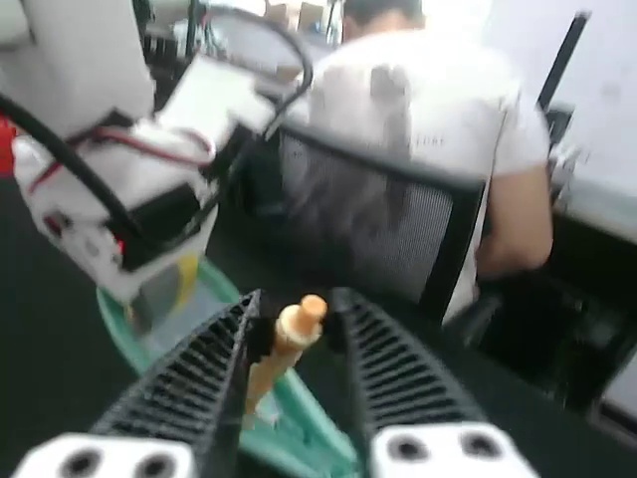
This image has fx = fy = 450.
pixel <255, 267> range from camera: 499 mm.
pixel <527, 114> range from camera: 538 mm.
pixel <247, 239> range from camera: 546 mm.
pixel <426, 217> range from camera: 515 mm.
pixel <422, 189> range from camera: 495 mm.
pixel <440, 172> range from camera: 476 mm.
